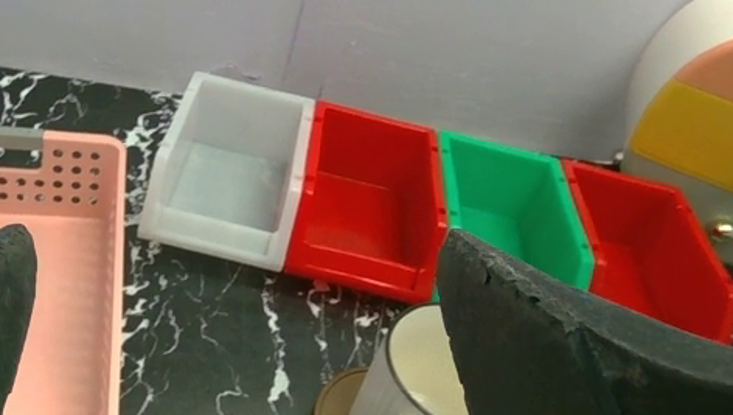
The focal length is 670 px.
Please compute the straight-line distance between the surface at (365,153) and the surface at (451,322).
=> 0.525m
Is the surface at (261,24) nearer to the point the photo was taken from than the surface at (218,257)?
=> no
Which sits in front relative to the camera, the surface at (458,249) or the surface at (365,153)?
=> the surface at (458,249)
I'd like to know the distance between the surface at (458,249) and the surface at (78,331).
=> 0.406m
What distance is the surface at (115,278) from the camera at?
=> 0.410m
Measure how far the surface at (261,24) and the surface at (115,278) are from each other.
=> 0.381m
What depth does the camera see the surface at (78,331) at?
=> 0.466m
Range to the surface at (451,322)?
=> 0.145m
